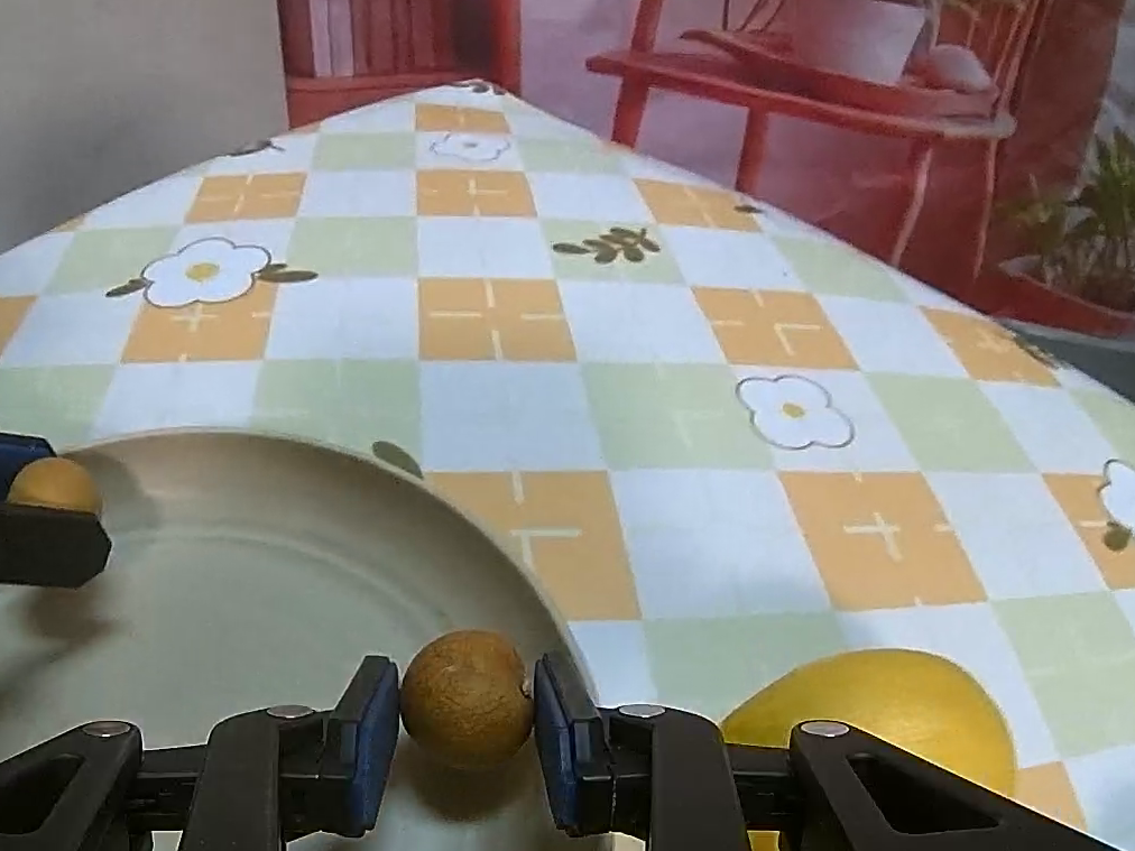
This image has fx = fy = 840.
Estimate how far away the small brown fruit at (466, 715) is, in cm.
14.5
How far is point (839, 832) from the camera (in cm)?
6.8
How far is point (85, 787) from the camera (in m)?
0.075
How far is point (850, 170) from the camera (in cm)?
73.3
